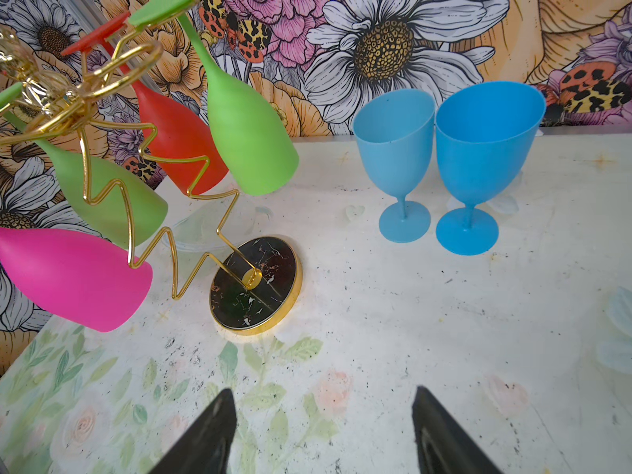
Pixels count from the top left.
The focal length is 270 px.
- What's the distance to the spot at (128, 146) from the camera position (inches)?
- 28.8 in.
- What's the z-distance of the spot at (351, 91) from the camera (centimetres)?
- 52.6 cm.
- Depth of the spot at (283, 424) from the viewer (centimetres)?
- 30.3 cm.
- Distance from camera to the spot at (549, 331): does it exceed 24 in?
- No.
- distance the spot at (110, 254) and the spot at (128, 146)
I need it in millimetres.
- 592 mm.
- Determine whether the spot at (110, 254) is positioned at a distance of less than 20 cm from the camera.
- No.
